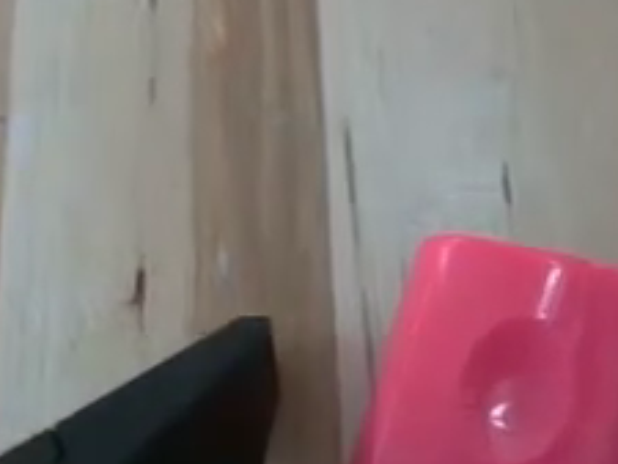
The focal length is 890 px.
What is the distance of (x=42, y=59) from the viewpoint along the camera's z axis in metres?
0.110

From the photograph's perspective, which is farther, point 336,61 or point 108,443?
point 336,61

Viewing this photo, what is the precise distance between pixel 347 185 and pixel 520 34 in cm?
2.7

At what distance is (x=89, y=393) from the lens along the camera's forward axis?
0.099 m

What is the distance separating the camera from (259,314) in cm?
9.9

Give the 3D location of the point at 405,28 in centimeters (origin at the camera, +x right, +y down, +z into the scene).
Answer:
(1.2, -2.4, 10.4)

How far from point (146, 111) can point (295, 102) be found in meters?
0.017

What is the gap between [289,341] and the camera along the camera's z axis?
98 mm

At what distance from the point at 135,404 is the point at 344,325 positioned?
2.5 cm

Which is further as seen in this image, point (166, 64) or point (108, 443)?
point (166, 64)

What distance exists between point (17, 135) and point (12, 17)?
0.015 meters

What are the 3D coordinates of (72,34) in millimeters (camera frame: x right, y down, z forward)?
(-28, -24, 110)

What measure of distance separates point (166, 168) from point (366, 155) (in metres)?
0.023

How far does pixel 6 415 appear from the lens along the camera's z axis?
100mm

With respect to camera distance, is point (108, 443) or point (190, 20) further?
point (190, 20)

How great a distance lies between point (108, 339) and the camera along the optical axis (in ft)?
0.330

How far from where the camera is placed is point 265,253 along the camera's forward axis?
0.101 meters

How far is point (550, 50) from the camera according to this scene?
10.1 cm

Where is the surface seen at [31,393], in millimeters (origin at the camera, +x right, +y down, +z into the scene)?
(-29, 17, 100)

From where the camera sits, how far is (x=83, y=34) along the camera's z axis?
0.110 metres
